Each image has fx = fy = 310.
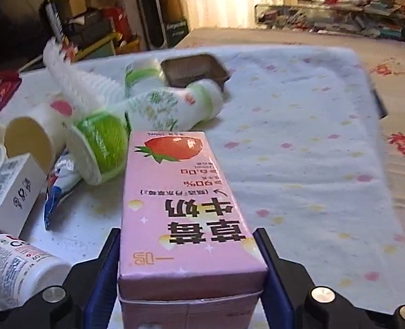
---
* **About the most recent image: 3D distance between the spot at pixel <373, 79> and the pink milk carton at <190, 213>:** 166 cm.
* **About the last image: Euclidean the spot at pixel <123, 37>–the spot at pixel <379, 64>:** 188 cm.
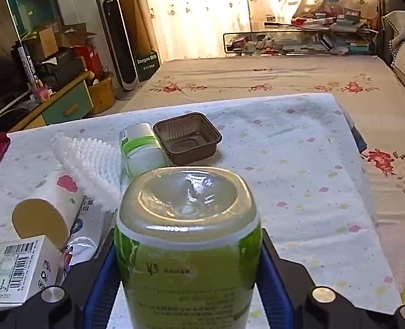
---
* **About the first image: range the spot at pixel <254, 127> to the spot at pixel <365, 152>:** 11 cm.
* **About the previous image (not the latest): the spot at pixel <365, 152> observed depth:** 25 cm.
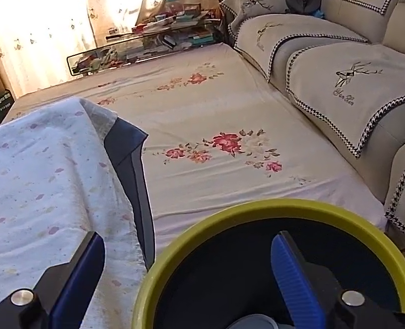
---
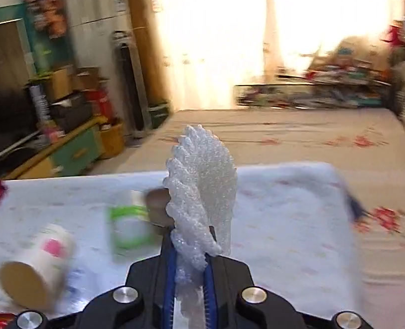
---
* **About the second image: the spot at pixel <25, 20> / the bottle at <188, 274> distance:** 263 cm.
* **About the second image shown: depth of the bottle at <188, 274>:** 9 cm.
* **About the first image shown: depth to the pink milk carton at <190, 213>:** 11 cm.
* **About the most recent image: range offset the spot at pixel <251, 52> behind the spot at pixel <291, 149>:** 90 cm.
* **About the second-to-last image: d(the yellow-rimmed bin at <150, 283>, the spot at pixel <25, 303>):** 18 cm.
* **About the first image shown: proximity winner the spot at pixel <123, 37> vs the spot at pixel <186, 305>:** The spot at pixel <186, 305>.
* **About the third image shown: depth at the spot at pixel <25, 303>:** 7 cm.
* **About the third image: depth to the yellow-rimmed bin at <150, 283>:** 24 cm.
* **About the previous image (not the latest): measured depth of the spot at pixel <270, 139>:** 119 cm.
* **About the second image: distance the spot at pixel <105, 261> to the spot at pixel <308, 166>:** 28 cm.
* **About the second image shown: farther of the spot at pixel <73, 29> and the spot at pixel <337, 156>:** The spot at pixel <73, 29>.
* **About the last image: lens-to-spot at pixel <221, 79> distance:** 278 cm.
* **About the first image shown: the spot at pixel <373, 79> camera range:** 141 cm.
